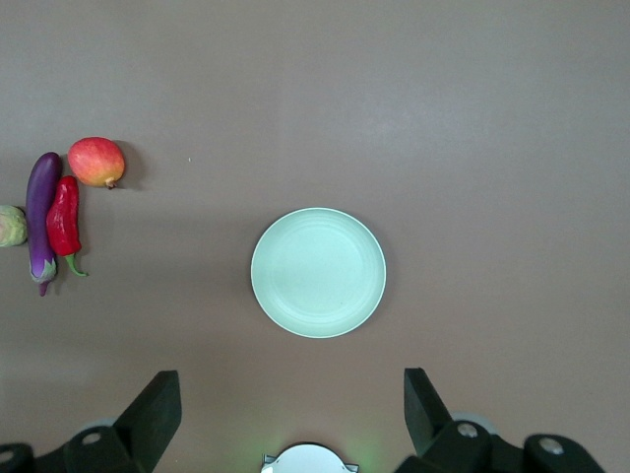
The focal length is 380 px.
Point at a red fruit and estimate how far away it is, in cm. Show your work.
Position in the image: (94, 158)
Endpoints: (96, 137), (96, 186)
Size in pixels = 186 - 137 = 49 px
Actual size ≈ 7.7 cm
Distance = focal length × actual size / size in pixels = 380 × 7.7 / 49 = 59.7 cm
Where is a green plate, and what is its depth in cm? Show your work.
Position in the image: (318, 261)
Endpoints: (251, 272), (385, 272)
Size in pixels = 385 - 251 = 134 px
Actual size ≈ 22.4 cm
Distance = focal length × actual size / size in pixels = 380 × 22.4 / 134 = 63.5 cm
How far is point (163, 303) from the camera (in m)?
0.69
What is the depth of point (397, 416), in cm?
70.1
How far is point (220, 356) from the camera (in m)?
0.70
